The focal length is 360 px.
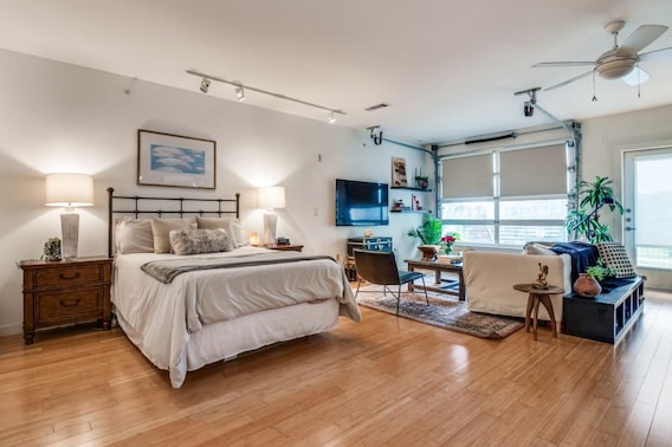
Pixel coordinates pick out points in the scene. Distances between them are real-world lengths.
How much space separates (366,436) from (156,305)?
169 centimetres

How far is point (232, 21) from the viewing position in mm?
2835

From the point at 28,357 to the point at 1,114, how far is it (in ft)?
7.30

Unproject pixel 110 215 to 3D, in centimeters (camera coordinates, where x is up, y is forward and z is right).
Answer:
(9, 380, -246)

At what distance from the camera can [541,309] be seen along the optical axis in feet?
12.1

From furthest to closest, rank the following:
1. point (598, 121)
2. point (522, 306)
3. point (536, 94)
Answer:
point (598, 121) > point (536, 94) > point (522, 306)

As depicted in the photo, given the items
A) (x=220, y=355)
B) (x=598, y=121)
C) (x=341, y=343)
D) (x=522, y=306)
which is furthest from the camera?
(x=598, y=121)

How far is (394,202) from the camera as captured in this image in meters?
7.28

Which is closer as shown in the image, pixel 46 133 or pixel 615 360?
pixel 615 360

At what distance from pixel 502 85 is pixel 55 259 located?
5.19 m

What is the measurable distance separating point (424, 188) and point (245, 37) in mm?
5553

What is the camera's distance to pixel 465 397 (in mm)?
2254

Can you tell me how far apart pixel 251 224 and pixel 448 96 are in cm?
320

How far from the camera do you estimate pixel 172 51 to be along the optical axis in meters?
3.30

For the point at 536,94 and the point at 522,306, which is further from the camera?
the point at 536,94

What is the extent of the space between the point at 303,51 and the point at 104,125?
7.49 ft

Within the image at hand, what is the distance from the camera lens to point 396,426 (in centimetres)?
194

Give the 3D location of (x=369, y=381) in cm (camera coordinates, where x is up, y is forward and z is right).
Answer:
(-107, 246, 23)

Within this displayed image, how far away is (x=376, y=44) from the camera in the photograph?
3279mm

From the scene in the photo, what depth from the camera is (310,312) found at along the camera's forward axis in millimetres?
3101

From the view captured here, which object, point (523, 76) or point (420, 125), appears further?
point (420, 125)

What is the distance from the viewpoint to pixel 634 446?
5.90 feet

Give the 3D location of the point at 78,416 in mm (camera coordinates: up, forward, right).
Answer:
(-1085, 1970, -1446)
